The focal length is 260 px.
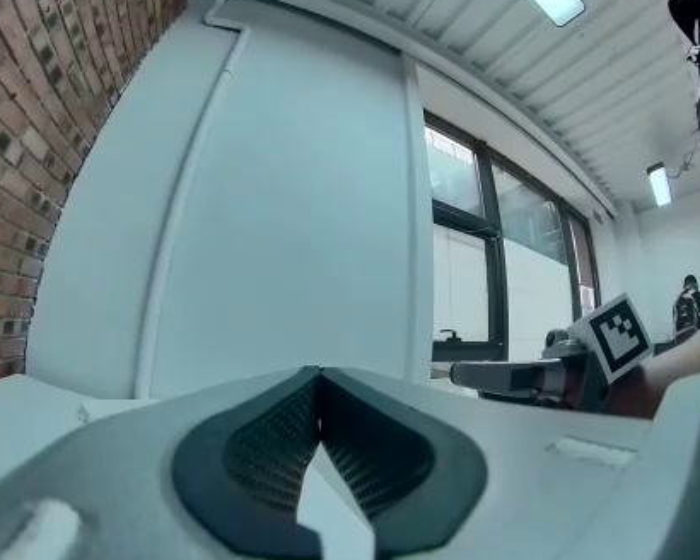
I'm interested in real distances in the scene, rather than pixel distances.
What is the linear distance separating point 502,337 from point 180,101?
88.06 inches

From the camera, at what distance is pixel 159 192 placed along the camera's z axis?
0.655 meters

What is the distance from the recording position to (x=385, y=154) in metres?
1.090

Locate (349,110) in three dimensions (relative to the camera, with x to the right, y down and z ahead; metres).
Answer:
(0.014, -0.785, 1.038)

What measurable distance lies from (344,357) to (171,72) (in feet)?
4.314

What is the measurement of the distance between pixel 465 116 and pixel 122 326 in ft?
7.901

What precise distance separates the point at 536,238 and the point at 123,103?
3197 millimetres

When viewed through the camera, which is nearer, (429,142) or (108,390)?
(108,390)

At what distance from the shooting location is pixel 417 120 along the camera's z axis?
3.949 feet

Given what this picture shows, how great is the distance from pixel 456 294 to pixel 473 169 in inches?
43.19

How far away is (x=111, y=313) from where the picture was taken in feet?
1.855

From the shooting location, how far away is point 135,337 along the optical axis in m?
0.591

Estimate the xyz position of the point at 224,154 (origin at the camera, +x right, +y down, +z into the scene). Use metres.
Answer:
(-0.438, -0.436, 0.764)

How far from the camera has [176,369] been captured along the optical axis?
25.34 inches

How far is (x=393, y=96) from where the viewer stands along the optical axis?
119.4 cm

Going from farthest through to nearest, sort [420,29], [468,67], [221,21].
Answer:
[468,67] > [420,29] > [221,21]

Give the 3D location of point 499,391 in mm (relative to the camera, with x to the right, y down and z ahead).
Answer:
(132, 101, 212)

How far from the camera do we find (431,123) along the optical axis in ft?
5.696

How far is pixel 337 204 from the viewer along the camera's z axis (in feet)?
3.093

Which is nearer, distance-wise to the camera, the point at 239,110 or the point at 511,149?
the point at 239,110

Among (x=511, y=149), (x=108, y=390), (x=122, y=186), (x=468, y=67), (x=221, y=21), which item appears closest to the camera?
(x=108, y=390)

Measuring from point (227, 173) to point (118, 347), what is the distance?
65.7cm
